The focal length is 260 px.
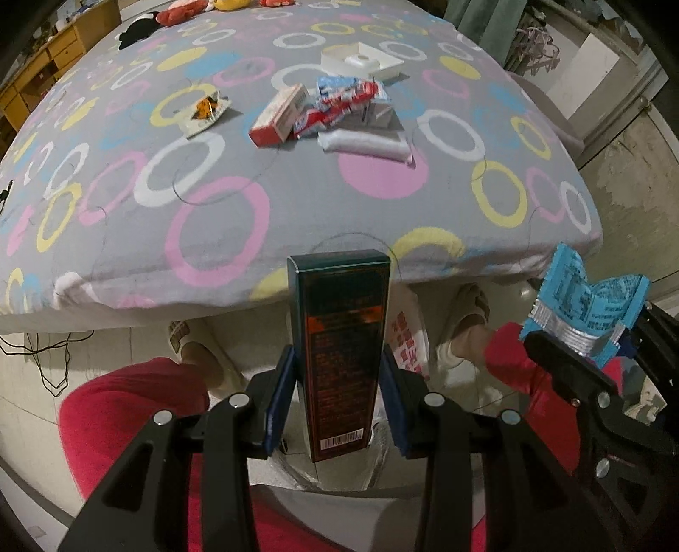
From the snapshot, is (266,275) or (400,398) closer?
(400,398)

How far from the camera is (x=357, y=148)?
242mm

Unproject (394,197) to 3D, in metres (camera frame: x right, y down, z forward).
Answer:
(0.056, -0.085, 0.239)

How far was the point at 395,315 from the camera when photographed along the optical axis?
51.9 cm

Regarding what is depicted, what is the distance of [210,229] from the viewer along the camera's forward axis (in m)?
0.210

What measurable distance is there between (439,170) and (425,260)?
0.370ft

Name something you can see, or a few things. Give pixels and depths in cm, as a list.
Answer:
- tall dark green box (337, 340): 9.6 cm

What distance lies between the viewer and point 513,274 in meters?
0.297

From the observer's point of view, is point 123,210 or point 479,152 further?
point 479,152

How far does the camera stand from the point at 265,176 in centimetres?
23.0

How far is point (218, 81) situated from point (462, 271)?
44.3 cm

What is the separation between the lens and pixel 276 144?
0.797 ft

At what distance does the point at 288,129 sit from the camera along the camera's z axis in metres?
0.233

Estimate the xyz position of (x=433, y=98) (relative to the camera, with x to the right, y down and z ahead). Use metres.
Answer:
(0.154, -0.297, 0.315)

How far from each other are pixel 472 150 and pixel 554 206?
0.541 feet

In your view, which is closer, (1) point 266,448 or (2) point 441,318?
(1) point 266,448

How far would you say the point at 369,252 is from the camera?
0.100 meters

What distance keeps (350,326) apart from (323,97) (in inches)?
9.75
